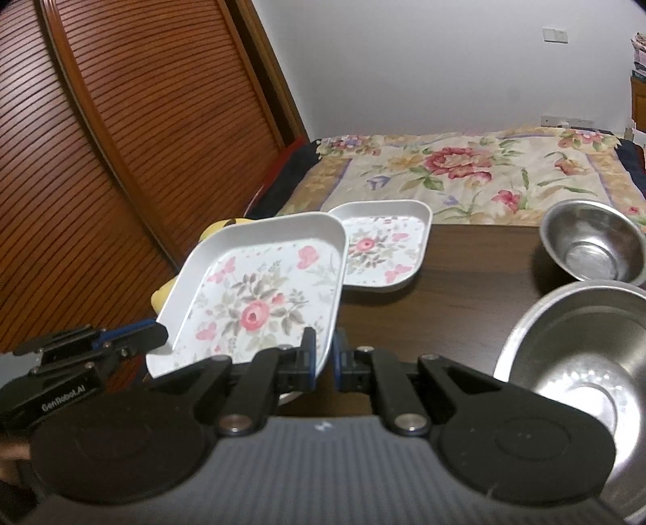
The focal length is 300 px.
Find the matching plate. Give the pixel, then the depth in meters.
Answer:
(387, 250), 0.325 meters

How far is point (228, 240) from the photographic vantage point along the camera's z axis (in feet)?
0.753

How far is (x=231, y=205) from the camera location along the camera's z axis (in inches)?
40.78

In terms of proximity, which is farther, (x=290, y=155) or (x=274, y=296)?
(x=290, y=155)

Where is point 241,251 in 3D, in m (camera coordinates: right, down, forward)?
(-0.065, -0.011, 0.228)

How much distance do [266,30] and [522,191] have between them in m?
2.054

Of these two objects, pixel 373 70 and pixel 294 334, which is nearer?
pixel 294 334

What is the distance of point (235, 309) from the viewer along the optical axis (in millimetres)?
195

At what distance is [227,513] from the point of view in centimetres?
3.3

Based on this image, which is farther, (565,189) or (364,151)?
(364,151)

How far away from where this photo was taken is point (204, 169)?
0.909m

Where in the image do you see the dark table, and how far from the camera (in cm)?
[464,282], 25.8 cm

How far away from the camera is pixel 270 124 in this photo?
3.837 ft

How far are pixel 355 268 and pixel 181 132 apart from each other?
2.666 ft

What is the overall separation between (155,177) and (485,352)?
2.932 feet

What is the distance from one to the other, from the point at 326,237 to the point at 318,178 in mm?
981

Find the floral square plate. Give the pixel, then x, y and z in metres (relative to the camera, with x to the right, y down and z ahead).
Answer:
(258, 298), at (-0.044, 0.022, 0.194)

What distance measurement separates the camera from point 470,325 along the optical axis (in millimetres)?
224

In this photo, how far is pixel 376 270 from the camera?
30.8 centimetres

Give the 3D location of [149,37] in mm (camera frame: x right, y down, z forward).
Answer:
(-555, -723, 608)
